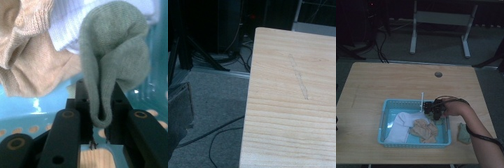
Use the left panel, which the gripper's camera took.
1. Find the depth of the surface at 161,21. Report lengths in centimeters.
12.1 centimeters
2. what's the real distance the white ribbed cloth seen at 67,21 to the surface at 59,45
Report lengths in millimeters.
16 millimeters
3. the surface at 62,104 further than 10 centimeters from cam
yes
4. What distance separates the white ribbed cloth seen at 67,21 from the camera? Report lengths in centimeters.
9.6 centimeters
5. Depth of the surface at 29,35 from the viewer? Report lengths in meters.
0.081 meters
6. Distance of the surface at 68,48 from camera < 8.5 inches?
yes
